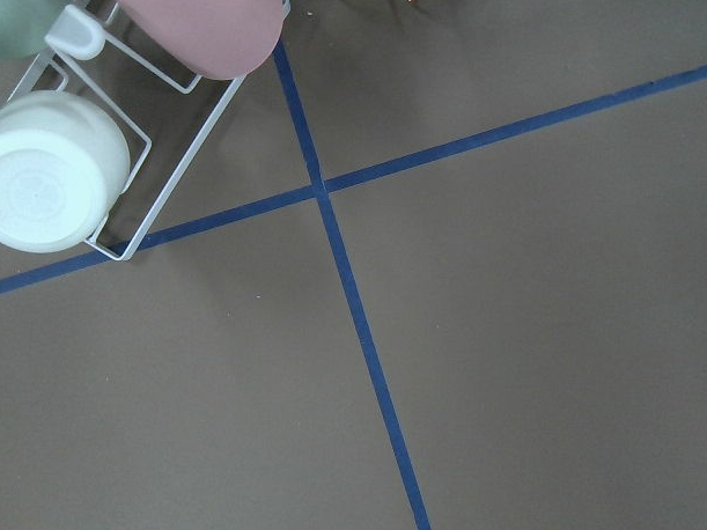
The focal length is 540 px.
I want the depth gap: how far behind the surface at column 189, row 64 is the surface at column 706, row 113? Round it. 9 centimetres
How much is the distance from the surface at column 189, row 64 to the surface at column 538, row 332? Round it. 31 centimetres
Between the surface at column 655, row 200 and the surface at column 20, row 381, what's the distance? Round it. 49 centimetres
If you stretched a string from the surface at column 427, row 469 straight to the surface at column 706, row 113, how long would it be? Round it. 35 centimetres
